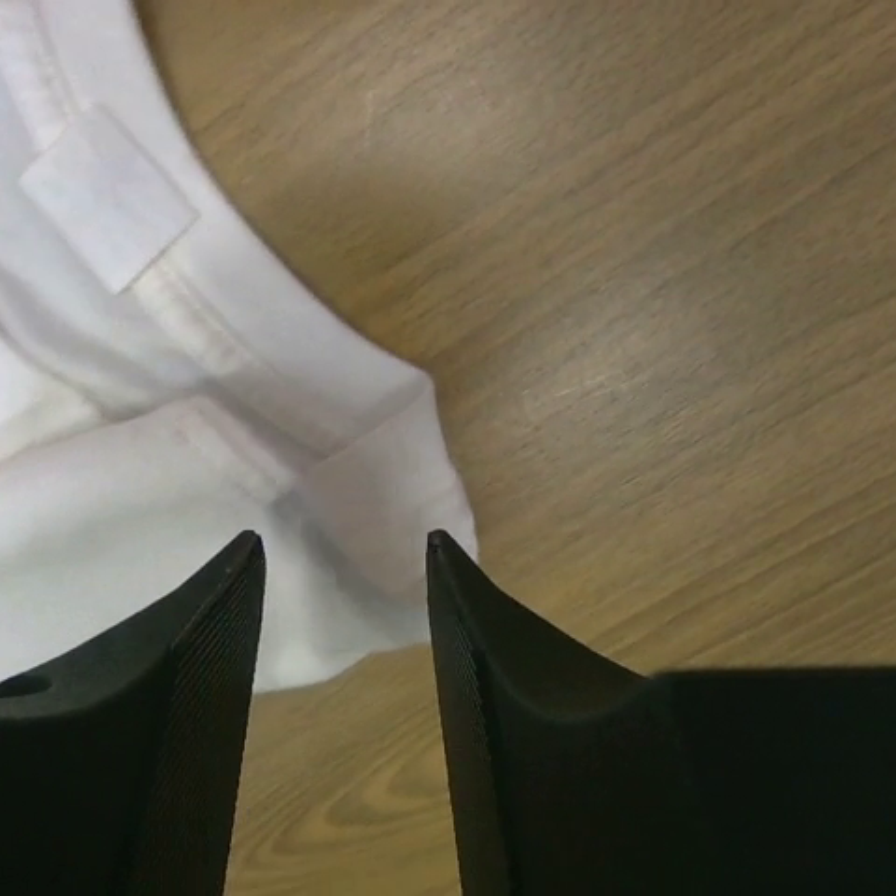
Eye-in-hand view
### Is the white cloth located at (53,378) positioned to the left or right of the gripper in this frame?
left

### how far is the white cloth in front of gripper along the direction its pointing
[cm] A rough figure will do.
5 centimeters

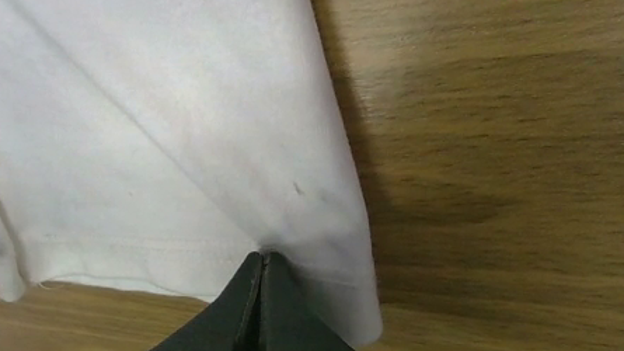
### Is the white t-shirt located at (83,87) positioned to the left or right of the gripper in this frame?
left

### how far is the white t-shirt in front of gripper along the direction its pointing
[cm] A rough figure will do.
4 centimeters

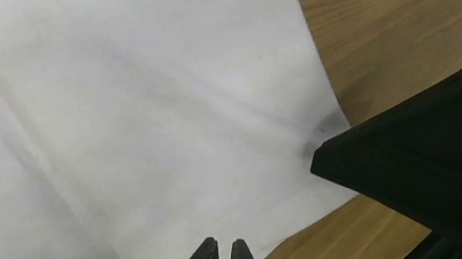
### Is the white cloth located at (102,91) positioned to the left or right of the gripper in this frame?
left

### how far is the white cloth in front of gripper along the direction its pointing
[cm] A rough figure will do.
6 centimeters

